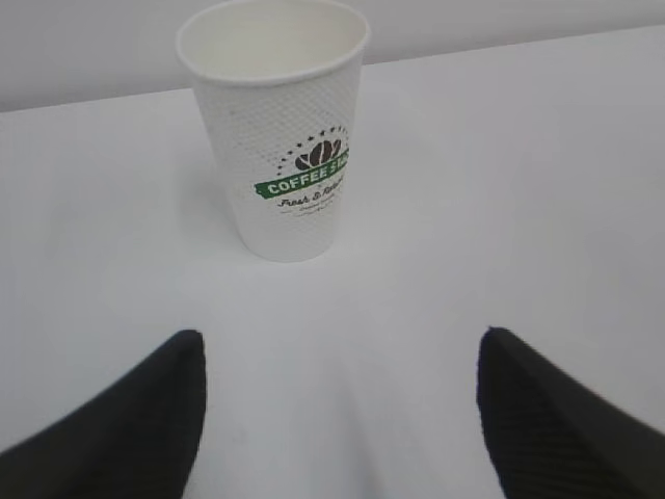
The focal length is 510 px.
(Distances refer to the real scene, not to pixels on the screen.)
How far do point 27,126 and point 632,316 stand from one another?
1.395 ft

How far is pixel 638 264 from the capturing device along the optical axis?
288 mm

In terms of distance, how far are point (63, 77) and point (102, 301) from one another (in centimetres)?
24.6

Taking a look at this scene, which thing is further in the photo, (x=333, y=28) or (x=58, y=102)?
(x=58, y=102)

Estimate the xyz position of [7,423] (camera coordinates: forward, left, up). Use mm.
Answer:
(220, 139, -81)

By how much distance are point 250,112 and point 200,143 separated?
18.2cm

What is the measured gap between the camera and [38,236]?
1.000 feet

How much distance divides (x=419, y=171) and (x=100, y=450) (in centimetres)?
30.5

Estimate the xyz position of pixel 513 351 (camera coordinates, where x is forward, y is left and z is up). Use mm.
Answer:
(100, -35, -23)

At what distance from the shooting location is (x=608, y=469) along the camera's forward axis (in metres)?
0.068

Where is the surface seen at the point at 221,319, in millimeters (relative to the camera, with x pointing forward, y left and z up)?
(260, 57, -44)

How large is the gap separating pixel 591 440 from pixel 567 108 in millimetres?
395

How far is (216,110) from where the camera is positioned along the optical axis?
0.697ft

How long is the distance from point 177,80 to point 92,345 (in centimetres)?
27.9

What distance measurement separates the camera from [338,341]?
251 mm

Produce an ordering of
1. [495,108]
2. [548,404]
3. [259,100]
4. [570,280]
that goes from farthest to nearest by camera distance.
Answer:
1. [495,108]
2. [570,280]
3. [259,100]
4. [548,404]

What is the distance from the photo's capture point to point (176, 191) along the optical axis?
13.26 inches

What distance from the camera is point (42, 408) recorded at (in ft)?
0.739

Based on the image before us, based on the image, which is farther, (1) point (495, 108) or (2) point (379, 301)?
(1) point (495, 108)

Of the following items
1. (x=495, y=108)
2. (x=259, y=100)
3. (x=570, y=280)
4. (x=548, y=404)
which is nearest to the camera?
(x=548, y=404)

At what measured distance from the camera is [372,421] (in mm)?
220

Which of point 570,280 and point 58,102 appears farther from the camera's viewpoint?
point 58,102

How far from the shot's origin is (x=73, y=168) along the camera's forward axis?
35.4 centimetres
